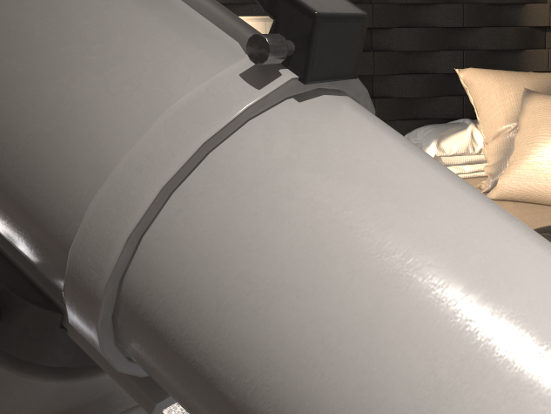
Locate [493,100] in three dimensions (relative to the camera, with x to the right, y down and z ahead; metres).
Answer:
(0.81, -0.40, 2.78)

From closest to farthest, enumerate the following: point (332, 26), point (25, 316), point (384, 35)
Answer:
point (332, 26)
point (25, 316)
point (384, 35)

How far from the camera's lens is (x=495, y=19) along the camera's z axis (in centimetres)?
327

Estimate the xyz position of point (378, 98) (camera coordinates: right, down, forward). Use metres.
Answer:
(0.45, -0.48, 3.33)

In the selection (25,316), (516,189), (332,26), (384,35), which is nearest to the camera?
(332,26)

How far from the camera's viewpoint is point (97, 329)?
202 millimetres

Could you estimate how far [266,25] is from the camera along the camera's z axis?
257 centimetres

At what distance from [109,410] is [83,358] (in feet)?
0.09

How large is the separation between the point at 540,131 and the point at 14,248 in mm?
2360

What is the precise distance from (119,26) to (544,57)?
3369 millimetres

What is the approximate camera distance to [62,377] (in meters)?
0.28

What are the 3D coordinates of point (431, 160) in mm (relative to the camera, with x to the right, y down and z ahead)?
(41, -12, 200)

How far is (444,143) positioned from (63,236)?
283 cm

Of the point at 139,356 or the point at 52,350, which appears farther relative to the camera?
the point at 52,350

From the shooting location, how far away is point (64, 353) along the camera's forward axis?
10.7 inches

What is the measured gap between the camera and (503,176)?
2.48 m

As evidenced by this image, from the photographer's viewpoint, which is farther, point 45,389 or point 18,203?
point 45,389

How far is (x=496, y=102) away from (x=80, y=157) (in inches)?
107

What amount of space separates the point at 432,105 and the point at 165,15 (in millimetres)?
3232

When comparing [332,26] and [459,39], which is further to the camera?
[459,39]

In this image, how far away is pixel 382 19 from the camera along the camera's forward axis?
3.23 meters

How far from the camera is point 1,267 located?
0.89 ft

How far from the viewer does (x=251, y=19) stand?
100 inches
